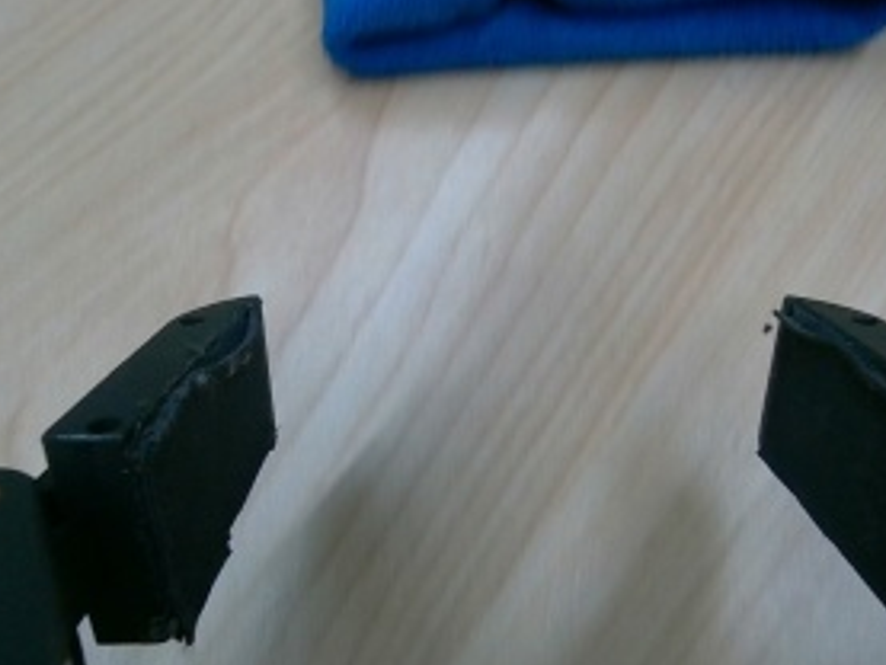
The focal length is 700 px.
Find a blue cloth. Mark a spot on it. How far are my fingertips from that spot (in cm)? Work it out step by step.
Where the fingertips would meet: pixel (504, 328), depth ≈ 10.8 cm
Blue cloth: pixel (411, 23), depth ≈ 14.2 cm
Ahead = object depth - fingertip depth = 14.2 - 10.8 = 3.4 cm
Right of the fingertips ≈ -1.8 cm
Down from the fingertips ≈ -6.4 cm
Straight-line distance = √(ahead² + right² + down²) = √(3.4² + (-1.8)² + (-6.4)²) = 7.5 cm
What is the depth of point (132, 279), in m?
0.133
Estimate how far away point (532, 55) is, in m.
0.152
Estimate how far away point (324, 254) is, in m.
0.135
